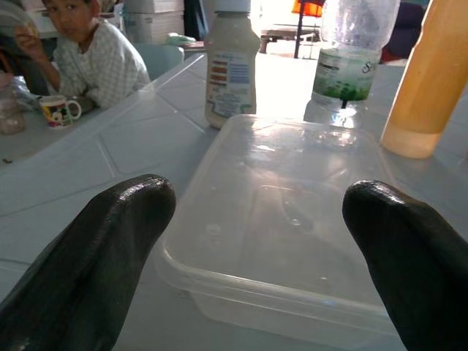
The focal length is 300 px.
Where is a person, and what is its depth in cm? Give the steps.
Pixel: (94, 58)
Endpoints: (44, 74), (116, 28)
Span in the image = sqrt((116 - 44)**2 + (74 - 28)**2) = 85 px
Real span ~ 30.1 cm
Distance from the camera = focal length * real span / span in the image = 300 * 30.1 / 85 = 106.2 cm
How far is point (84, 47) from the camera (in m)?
1.075
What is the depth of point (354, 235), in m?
0.098
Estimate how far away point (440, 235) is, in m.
0.065
